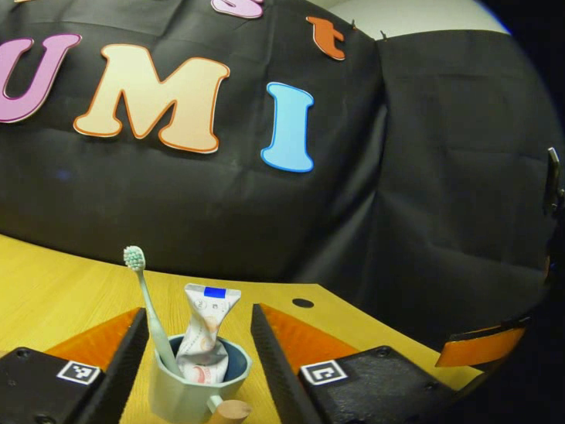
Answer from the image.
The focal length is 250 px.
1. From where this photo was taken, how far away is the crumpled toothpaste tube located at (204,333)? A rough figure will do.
15 centimeters
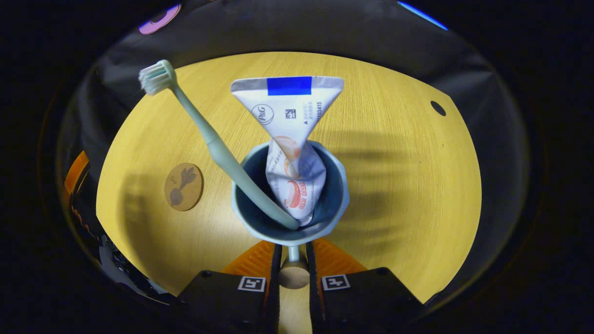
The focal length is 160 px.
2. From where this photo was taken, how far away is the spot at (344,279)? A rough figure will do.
6 centimeters
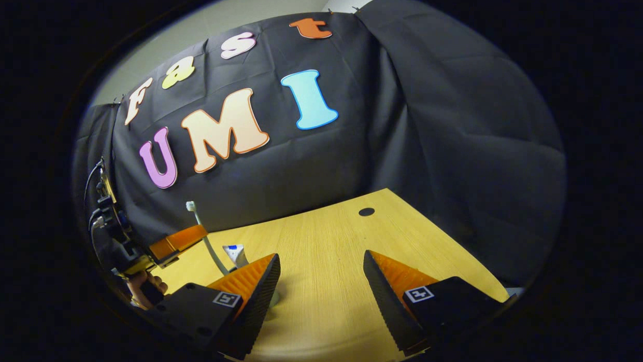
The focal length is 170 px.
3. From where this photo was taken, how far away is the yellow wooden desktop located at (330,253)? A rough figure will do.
40 centimeters
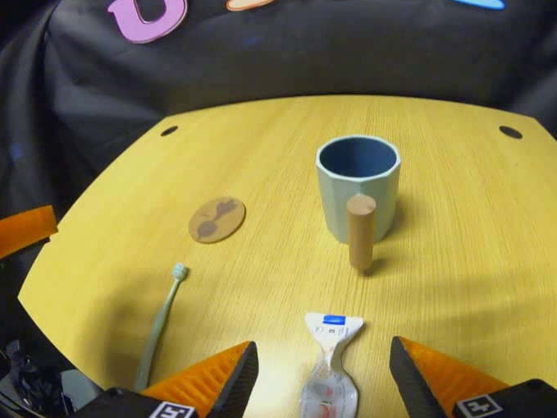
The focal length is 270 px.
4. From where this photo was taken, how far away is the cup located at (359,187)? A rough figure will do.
19 centimeters
